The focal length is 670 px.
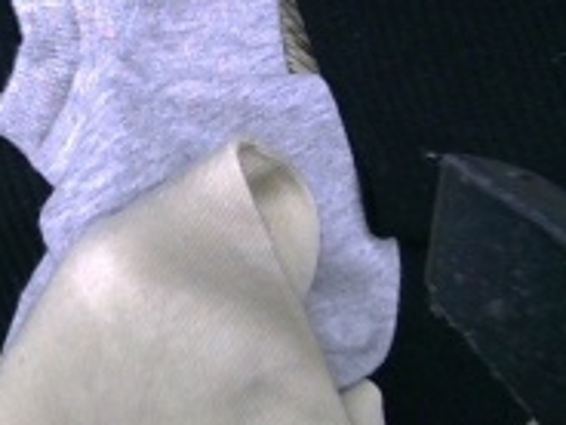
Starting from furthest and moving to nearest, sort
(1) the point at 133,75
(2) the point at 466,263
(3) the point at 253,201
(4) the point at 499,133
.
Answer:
(4) the point at 499,133 > (1) the point at 133,75 > (3) the point at 253,201 > (2) the point at 466,263

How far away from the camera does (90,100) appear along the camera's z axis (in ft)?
0.477

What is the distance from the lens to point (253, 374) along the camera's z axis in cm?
14.0

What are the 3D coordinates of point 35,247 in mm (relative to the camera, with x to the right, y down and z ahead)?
(-60, 9, 156)

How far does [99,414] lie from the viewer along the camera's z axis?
135 mm

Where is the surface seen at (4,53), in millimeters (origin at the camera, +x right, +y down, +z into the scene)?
(-65, -37, 147)

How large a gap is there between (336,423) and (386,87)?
0.077m

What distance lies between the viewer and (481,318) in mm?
94

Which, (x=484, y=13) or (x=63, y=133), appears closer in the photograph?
(x=63, y=133)

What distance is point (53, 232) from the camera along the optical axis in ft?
0.461

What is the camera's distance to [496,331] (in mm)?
91

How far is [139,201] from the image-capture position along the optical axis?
130 mm

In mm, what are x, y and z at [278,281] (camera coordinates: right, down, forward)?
(-2, 13, 135)

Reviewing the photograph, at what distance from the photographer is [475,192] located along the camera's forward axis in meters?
0.093

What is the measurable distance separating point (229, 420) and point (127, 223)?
4.6 cm

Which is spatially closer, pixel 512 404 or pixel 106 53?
pixel 106 53

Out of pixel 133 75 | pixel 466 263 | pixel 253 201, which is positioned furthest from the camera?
pixel 133 75

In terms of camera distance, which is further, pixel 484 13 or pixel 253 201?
pixel 484 13

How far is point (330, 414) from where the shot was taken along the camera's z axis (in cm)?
14.7

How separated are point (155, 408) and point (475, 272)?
0.073 m

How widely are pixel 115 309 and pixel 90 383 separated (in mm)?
17

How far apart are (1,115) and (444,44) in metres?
0.106

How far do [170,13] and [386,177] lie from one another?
0.209 ft
